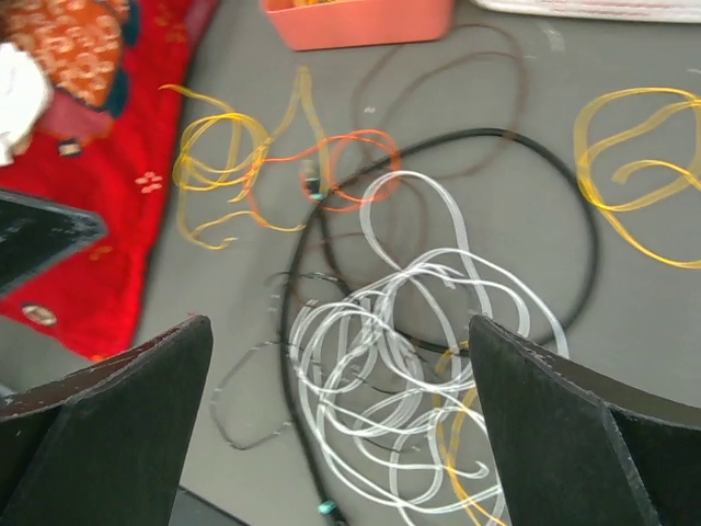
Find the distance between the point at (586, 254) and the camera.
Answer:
33.8 cm, roughly.
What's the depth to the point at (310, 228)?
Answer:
Close to 41.8 cm.
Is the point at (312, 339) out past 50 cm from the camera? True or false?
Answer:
false
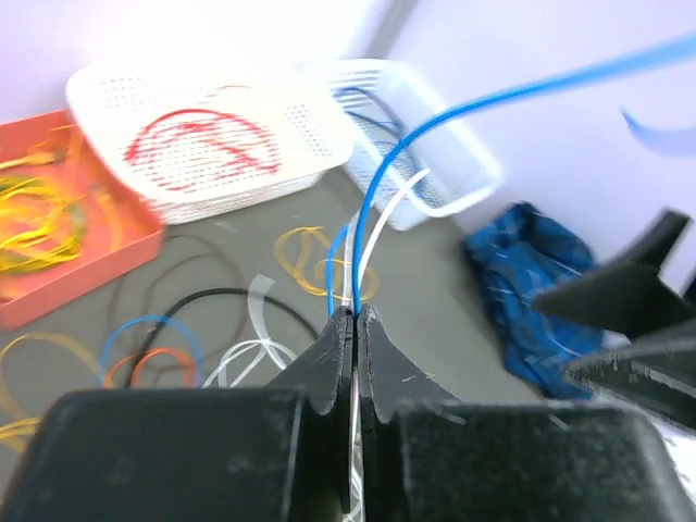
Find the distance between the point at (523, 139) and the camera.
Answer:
75.8 cm, roughly.
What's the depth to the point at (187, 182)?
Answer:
Close to 60.3 cm.
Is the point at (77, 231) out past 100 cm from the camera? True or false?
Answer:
false
